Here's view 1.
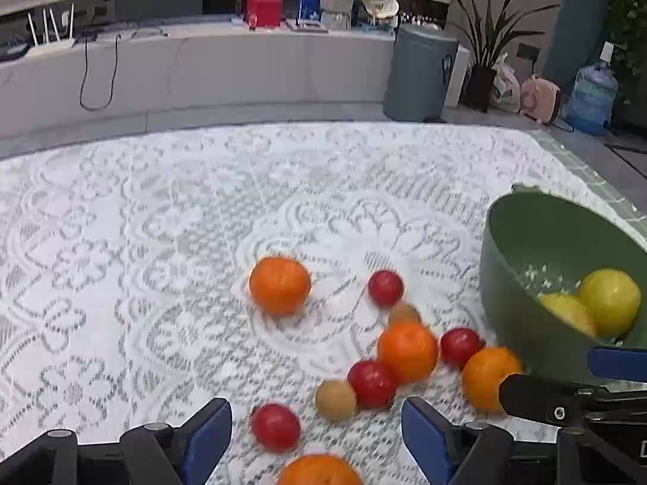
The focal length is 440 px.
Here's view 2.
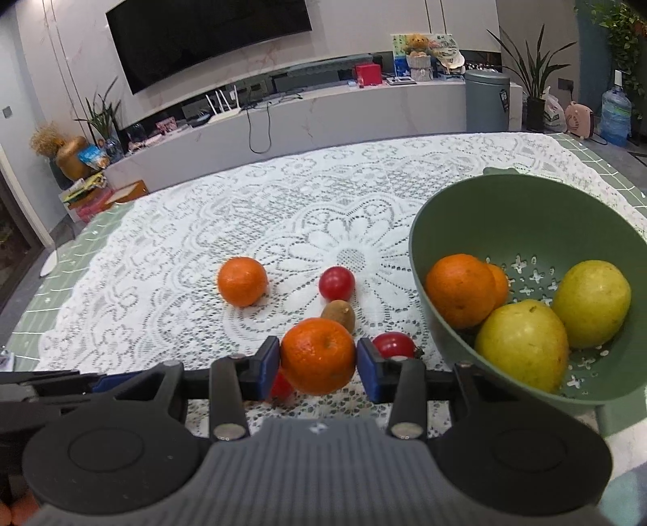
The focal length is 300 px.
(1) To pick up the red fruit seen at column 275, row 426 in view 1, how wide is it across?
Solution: About 3.0 cm.
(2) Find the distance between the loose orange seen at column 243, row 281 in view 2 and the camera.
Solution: About 25.8 cm.
